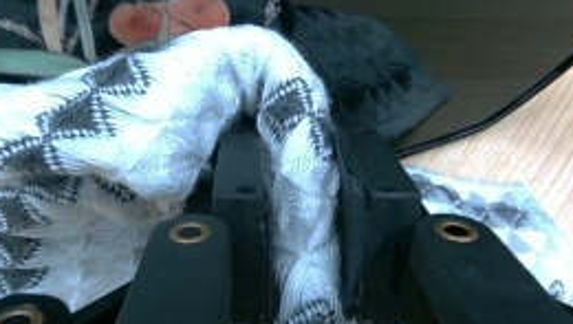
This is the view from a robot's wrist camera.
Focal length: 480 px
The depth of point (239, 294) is 81 millimetres.
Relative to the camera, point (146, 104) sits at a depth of 85 millimetres.
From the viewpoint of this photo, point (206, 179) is 94 millimetres away.
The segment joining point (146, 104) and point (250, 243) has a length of 31 millimetres.
